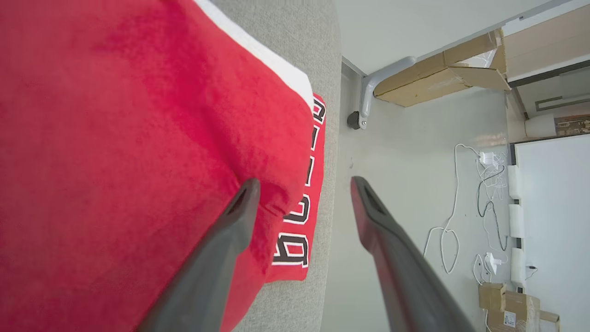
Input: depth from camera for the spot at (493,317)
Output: 143.7 cm or so.
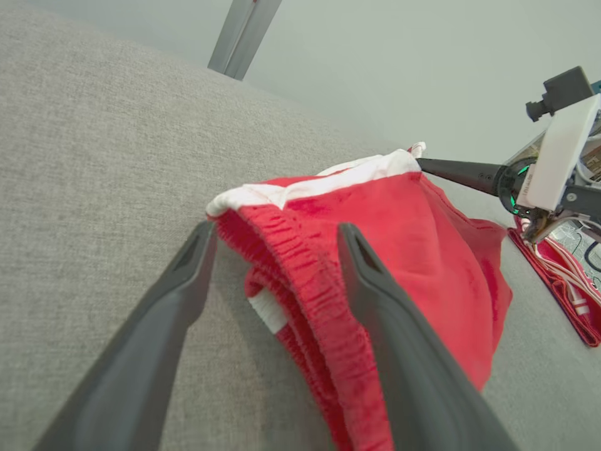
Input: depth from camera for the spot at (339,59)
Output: 62.9 cm or so.
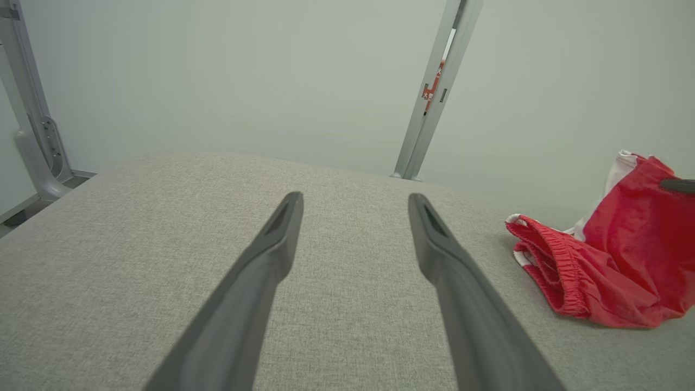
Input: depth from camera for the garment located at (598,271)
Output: 25.5 cm or so.
